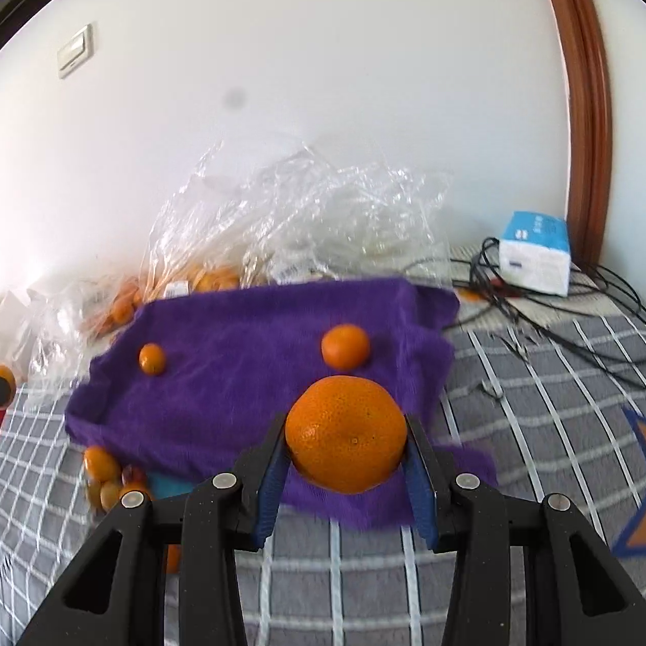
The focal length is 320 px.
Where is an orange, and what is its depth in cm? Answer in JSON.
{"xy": [346, 430], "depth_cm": 9.4}
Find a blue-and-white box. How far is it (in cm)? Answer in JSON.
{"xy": [533, 246], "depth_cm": 29.4}
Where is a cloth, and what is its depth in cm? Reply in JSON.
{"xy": [242, 351], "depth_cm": 30.3}
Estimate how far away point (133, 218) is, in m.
0.415
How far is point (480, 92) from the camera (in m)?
0.311
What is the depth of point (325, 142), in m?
0.367
